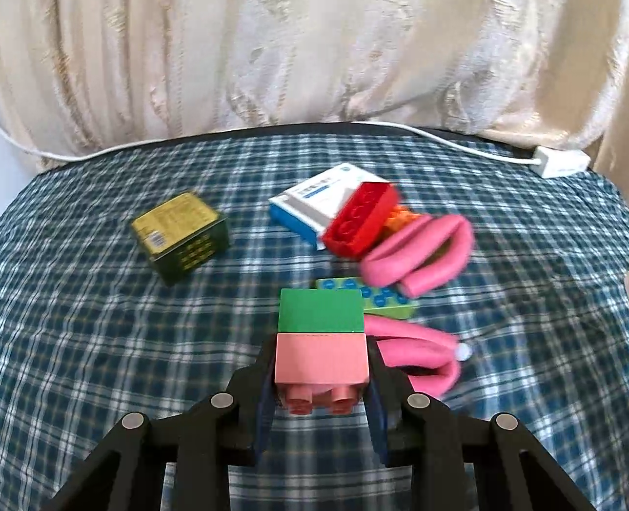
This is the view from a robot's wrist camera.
foreground pick, point (434,314) vs point (191,89) = point (434,314)
farther object (point (383,69) | point (232,357)) = point (383,69)
depth reading for point (152,72) = 35.4 centimetres
